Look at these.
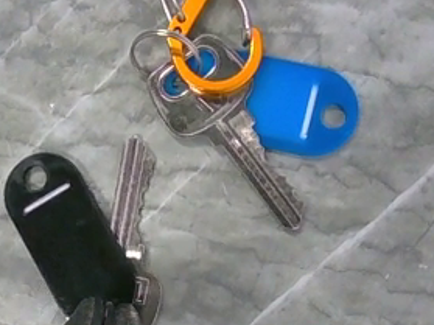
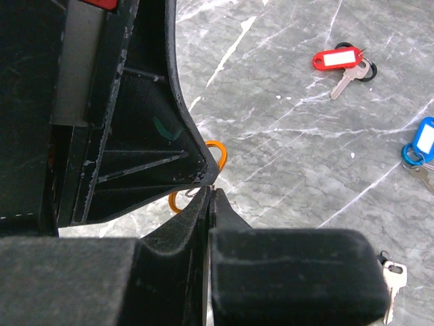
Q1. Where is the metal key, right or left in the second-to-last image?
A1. left

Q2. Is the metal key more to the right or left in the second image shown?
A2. right

